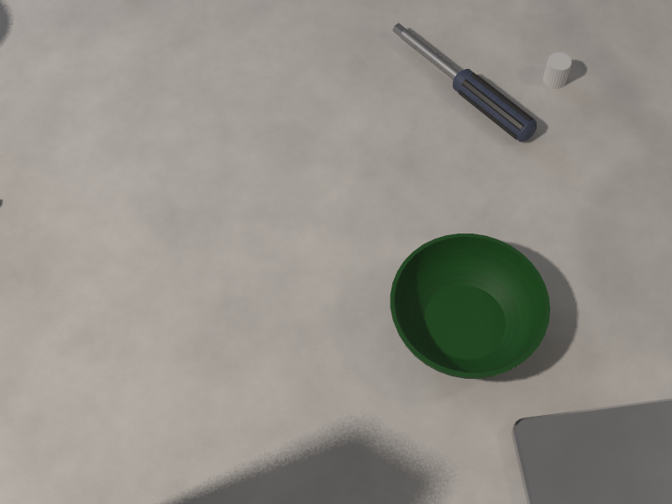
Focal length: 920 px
**Please give distance of the screwdriver near x=476, y=91 from point x=446, y=354.**
Approx. 22.4cm.

**How far from the camera would you say the screwdriver near x=476, y=91 is?**
Approx. 74.1cm.

**What is the distance between the camera and the bowl near x=469, y=306?**
Approx. 66.7cm.

**How far is point x=49, y=194 from where the picture was taken?**
Approx. 72.5cm.

**What is the depth value of the cap near x=557, y=70?**
Approx. 74.6cm.

**Is point x=76, y=26 farther from the camera than point x=628, y=495, or is it the other way around?**
Point x=76, y=26.

